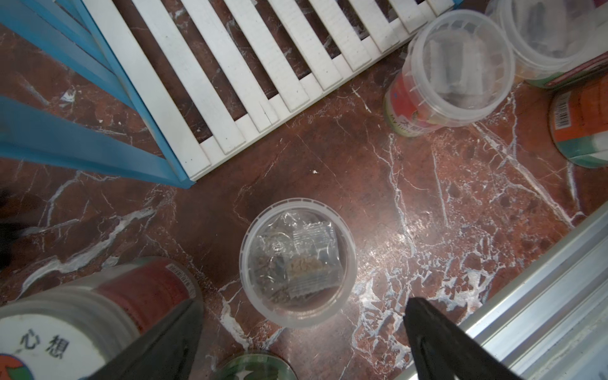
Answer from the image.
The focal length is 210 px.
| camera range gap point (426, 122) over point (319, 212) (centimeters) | 2.9 |
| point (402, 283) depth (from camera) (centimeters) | 19.0 |
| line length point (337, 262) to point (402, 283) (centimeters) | 9.9 |
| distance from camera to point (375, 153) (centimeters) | 19.7 |
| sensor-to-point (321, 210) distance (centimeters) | 12.8 |
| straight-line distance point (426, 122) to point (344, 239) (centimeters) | 10.4 |
